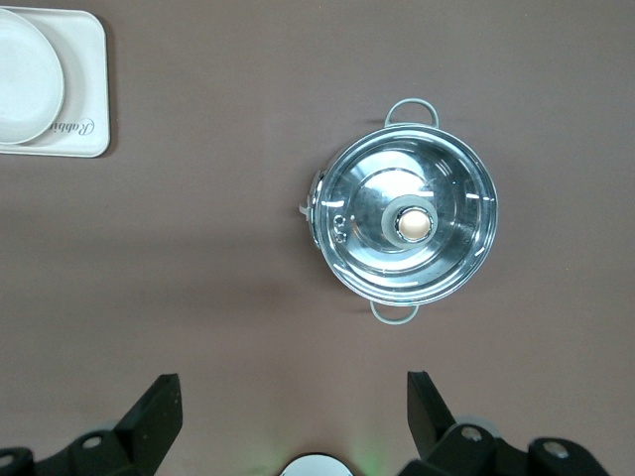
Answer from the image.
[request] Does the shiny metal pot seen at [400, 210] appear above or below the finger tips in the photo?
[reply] above
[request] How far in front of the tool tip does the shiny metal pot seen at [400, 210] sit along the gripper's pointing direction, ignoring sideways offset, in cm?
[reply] 30.7 centimeters
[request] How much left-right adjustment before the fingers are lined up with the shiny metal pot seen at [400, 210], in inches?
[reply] right 4.4 inches
